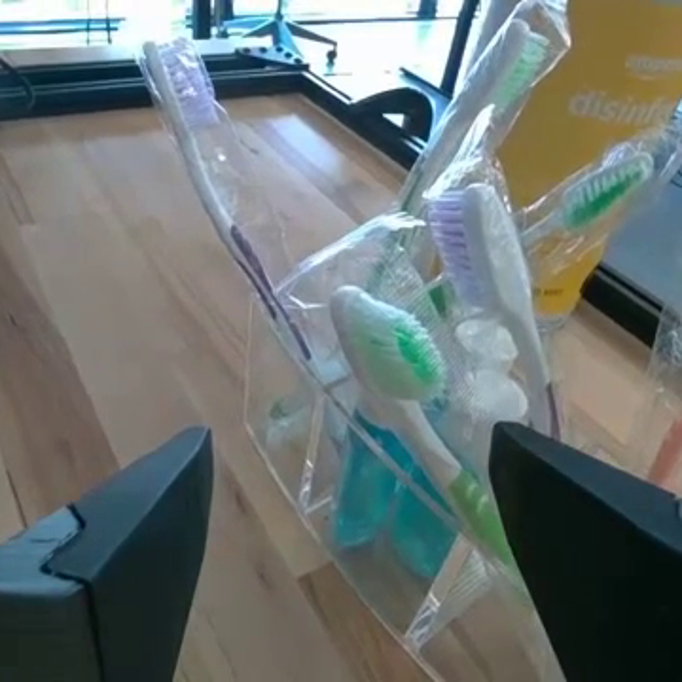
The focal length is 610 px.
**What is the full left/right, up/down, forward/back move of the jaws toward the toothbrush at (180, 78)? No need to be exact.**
left 5 centimeters, then up 7 centimeters, then forward 11 centimeters

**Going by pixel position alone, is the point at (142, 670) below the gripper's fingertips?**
yes

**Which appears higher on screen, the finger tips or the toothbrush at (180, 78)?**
the toothbrush at (180, 78)

